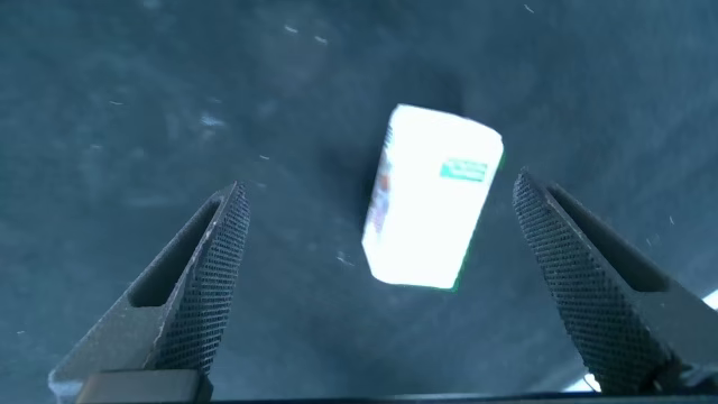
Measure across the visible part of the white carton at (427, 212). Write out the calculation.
Real size ~ 8.1 cm
Edges: (410, 284), (451, 114)
Size in pixels = sqrt((451 - 410)**2 + (284 - 114)**2) = 175 px
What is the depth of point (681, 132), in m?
0.204
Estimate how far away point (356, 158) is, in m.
0.188
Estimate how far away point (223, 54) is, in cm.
16.1
